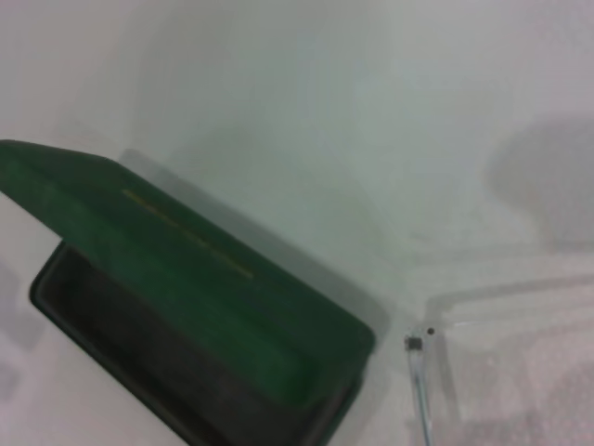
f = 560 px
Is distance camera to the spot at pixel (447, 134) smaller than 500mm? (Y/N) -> Y
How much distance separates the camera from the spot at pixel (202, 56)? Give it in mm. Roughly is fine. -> 302mm
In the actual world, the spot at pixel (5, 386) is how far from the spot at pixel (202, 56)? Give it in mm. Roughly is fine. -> 198mm
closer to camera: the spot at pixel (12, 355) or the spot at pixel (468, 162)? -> The spot at pixel (468, 162)
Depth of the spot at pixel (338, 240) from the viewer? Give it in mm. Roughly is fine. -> 253mm
